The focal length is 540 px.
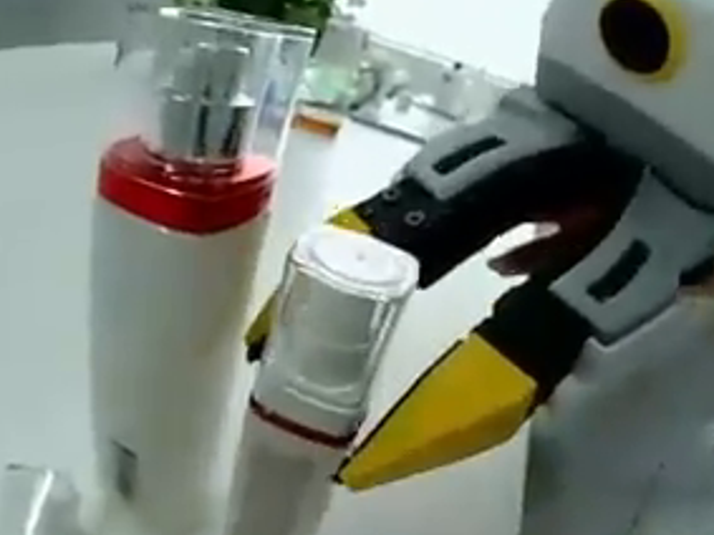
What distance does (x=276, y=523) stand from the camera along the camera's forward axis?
0.434 ft

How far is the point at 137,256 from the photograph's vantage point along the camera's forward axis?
0.12 metres

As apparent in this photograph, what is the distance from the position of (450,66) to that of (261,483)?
164.9cm

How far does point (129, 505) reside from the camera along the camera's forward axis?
0.16m

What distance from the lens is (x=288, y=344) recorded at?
0.11 metres

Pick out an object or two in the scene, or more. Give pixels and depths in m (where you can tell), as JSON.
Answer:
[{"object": "small clear-capped bottle", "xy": [304, 402]}, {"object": "tall white pump bottle", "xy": [175, 283], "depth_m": 0.120}]

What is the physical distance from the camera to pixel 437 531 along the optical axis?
202mm

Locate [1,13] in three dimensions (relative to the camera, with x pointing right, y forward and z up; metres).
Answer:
(-2.233, 2.637, 1.782)

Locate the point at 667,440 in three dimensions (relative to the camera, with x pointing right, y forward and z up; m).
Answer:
(0.145, 0.210, -0.073)

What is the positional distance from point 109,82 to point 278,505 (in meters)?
0.86

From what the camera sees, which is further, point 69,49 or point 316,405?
point 69,49

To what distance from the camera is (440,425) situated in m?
0.11

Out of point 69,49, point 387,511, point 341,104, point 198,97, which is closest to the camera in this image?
point 198,97

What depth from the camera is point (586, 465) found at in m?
0.24

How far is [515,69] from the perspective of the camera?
7.364 ft

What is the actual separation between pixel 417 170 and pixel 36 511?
157 millimetres

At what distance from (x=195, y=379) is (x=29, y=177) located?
36.1 centimetres

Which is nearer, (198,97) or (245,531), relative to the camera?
(198,97)
